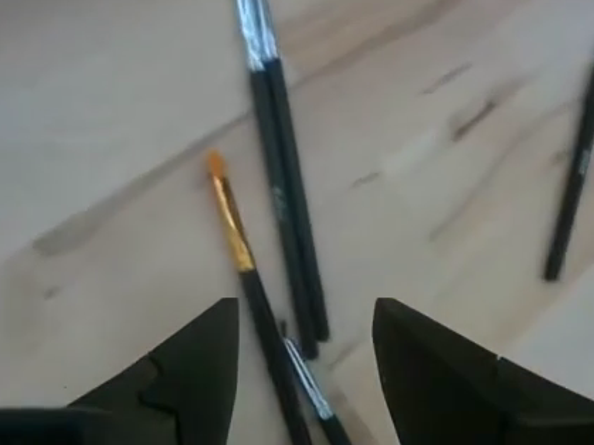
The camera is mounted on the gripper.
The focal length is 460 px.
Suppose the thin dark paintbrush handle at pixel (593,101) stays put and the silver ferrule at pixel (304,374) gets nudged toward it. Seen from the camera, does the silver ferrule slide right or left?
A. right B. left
A
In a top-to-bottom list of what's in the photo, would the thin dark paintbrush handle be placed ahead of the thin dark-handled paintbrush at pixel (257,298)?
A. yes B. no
A
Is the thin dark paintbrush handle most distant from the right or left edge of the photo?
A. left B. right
A
